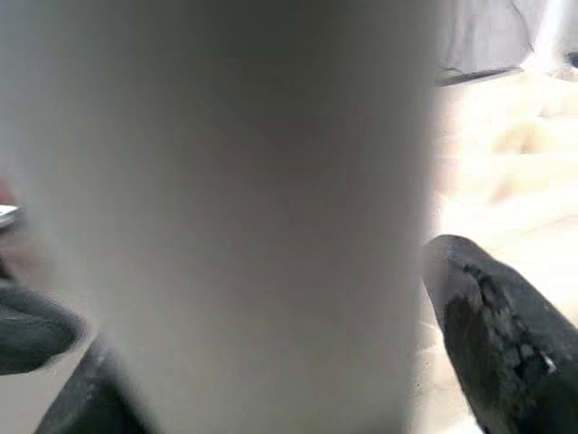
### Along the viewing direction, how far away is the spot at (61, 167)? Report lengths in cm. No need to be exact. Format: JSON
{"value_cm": 4}

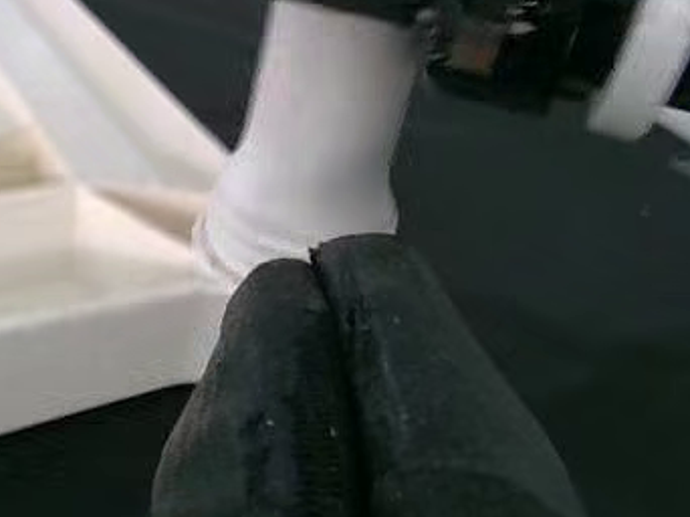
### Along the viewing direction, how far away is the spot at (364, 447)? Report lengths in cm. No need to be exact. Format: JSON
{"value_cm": 7}

